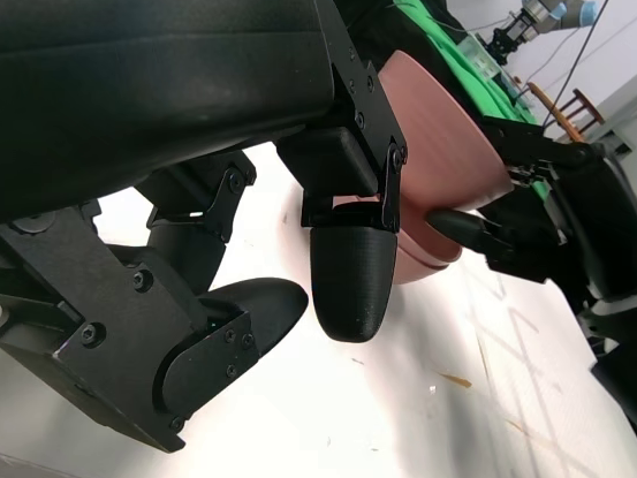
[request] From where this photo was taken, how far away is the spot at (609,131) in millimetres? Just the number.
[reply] 1580
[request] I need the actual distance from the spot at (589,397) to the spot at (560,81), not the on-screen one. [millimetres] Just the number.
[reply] 2003
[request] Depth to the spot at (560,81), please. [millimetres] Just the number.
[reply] 2114
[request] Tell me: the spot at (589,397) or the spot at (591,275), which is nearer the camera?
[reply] spot at (591,275)
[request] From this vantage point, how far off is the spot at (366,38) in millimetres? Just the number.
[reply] 978
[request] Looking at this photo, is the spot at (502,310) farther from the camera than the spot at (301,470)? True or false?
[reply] true
